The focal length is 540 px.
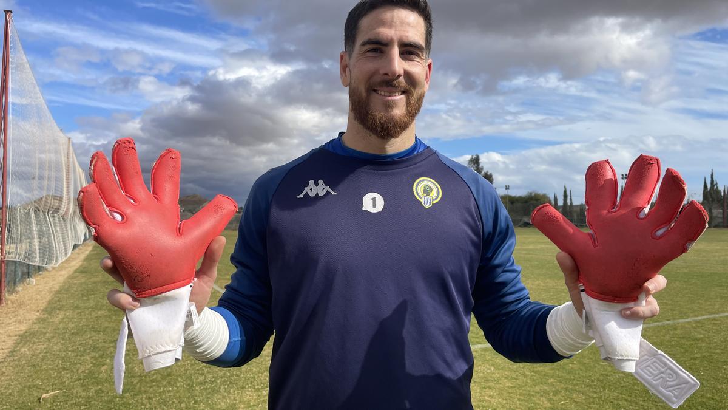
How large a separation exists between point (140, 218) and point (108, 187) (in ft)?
0.45

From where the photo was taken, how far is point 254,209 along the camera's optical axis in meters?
2.09

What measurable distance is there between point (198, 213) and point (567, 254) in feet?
4.00

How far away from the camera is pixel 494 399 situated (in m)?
4.53

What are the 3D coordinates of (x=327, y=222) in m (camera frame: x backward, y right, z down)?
(-1.94, -0.13, 0.06)

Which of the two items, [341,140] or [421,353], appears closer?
[421,353]

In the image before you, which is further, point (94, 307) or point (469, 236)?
point (94, 307)

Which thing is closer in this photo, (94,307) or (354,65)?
(354,65)

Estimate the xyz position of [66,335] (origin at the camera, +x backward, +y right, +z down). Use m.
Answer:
(-7.13, -3.92, 1.72)

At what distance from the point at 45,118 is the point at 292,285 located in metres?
13.1

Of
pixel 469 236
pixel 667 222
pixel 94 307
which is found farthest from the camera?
pixel 94 307

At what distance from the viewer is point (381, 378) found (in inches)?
69.7

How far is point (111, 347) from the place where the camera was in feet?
21.0

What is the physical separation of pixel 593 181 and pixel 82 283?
12.6 metres

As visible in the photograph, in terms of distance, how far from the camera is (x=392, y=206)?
1977 mm

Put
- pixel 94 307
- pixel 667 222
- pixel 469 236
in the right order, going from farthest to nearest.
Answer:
pixel 94 307, pixel 469 236, pixel 667 222

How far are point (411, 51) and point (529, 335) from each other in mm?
1149

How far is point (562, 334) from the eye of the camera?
186cm

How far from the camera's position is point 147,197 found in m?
1.75

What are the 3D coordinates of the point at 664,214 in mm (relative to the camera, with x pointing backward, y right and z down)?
(-1656, 919, 30)

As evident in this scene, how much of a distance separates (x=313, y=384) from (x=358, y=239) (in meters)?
0.51

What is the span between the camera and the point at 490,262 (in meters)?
2.07

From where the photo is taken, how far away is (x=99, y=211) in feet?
5.34
